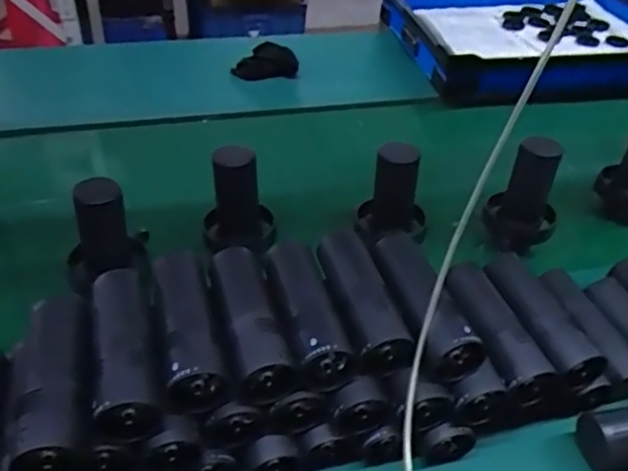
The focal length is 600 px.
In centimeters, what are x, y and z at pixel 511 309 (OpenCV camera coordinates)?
(21.4, 8.0, 66.0)

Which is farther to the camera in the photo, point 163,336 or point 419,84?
point 419,84

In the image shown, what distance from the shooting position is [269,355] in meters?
0.53

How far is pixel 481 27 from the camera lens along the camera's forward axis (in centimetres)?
145.6

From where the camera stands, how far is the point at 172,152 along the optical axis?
125.0cm

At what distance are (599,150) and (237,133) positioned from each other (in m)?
0.82

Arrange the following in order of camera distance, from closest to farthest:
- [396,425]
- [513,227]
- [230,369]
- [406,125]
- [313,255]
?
1. [230,369]
2. [396,425]
3. [313,255]
4. [513,227]
5. [406,125]

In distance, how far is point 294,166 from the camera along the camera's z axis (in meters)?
1.19

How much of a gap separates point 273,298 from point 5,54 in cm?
107.5

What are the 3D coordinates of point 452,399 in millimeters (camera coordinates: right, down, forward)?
(131, 156, 577)

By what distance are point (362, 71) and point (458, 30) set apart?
26.6 centimetres

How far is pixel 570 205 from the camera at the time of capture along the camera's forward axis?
0.98 metres

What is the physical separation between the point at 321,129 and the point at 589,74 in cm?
61.1

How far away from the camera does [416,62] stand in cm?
133.1

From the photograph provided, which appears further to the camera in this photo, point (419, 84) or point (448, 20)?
point (448, 20)

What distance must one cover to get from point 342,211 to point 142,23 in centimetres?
218.1

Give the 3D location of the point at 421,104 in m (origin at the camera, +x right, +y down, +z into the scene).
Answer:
(0.210, -0.255, 1.179)

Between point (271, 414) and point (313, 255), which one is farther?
point (313, 255)

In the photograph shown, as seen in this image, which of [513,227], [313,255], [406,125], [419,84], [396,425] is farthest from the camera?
[419,84]

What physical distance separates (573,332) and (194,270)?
400mm

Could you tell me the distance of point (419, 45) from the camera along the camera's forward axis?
52.62 inches

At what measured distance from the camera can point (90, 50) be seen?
4.412ft

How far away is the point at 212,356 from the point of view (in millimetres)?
524
